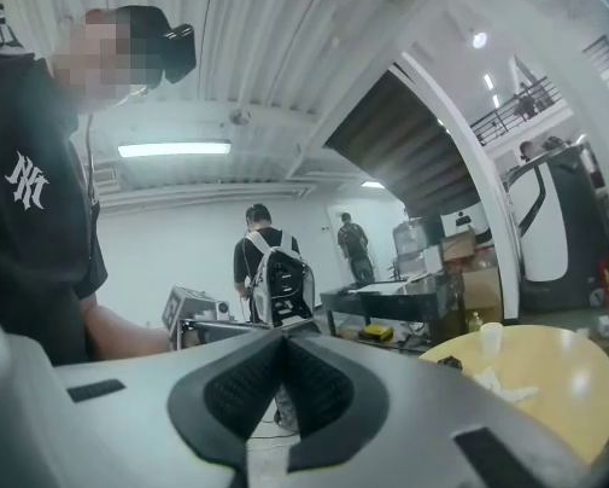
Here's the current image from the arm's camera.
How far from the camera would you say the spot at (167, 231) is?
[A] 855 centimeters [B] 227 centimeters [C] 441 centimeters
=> B
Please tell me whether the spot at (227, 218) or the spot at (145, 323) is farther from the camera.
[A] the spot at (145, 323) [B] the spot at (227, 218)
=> B
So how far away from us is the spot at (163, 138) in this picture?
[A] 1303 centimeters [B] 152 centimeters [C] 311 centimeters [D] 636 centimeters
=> B
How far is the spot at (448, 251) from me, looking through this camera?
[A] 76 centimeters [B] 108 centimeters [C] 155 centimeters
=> C
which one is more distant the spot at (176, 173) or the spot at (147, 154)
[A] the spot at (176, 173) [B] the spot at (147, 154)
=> A
